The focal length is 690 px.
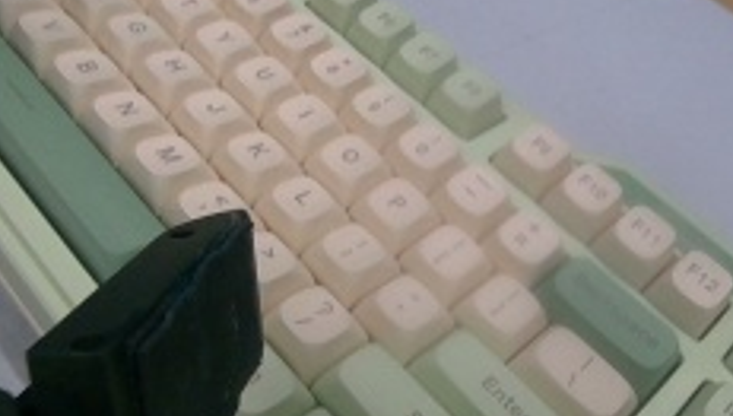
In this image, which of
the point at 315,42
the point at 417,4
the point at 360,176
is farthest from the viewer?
the point at 417,4

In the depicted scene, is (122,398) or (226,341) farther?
(226,341)

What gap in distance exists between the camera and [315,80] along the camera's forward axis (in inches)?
7.98

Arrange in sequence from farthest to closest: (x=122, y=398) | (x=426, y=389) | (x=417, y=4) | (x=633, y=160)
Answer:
(x=417, y=4), (x=633, y=160), (x=426, y=389), (x=122, y=398)

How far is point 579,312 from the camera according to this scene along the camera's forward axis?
0.159 m

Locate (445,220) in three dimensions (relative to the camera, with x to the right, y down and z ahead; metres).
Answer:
(0.021, 0.003, 0.179)

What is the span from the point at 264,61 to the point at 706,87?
0.218 m

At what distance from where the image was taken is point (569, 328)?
6.31 inches

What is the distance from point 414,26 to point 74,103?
9.9 centimetres

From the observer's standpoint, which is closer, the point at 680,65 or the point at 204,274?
the point at 204,274

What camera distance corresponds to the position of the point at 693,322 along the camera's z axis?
0.165m

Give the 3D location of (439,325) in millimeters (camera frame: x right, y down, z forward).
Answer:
(17, 27, 155)

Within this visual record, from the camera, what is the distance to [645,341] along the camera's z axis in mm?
155

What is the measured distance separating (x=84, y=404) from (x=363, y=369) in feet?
0.266

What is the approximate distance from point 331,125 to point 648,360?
4.00 inches

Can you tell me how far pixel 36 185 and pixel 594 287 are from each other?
13.3 cm

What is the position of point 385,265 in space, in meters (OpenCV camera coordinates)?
(0.005, 0.014, 0.163)

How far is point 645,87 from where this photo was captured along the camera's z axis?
300 mm

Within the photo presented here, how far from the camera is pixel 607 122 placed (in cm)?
27.5

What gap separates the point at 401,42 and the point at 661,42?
180 millimetres

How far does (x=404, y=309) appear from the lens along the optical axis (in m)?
0.155

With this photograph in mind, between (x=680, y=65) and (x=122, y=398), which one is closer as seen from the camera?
(x=122, y=398)

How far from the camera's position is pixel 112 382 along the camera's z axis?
0.067 metres
